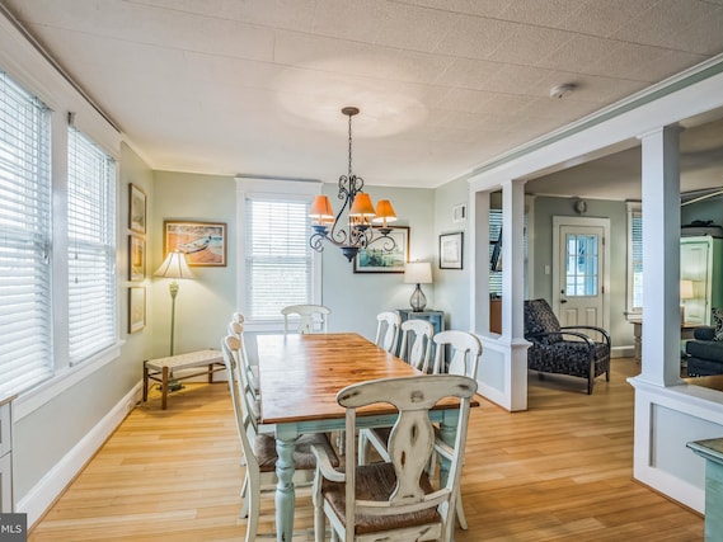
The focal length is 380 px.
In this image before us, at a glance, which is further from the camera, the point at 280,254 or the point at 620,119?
the point at 280,254

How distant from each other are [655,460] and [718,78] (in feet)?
7.36

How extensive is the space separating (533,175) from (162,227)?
401cm

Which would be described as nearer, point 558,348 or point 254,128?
point 254,128

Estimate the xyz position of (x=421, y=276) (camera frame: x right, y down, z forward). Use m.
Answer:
(0.75, 0.06, 4.89)

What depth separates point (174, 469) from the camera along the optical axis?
2.56m

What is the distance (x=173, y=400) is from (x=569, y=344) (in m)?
4.44

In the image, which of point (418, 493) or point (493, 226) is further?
point (493, 226)

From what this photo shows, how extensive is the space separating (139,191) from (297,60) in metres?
2.54

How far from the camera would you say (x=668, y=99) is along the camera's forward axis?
7.67 ft

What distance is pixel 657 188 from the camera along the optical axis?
7.91 feet

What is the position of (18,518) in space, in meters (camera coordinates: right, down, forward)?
(-1.20, 0.87, 1.29)

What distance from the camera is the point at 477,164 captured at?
13.9 ft

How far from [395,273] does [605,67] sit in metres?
3.37

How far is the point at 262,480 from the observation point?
1.80 m

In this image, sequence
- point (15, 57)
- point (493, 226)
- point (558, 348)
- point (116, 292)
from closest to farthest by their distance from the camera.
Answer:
point (15, 57)
point (116, 292)
point (558, 348)
point (493, 226)

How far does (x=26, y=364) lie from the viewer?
1.94 metres

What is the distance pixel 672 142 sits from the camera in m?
2.40

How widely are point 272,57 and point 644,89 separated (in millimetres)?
2263

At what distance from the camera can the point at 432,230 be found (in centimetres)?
534

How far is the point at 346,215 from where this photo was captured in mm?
4968

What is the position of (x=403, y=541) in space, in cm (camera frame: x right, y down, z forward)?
(15, 100, 141)

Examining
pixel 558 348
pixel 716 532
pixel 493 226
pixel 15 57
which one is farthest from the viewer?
pixel 493 226
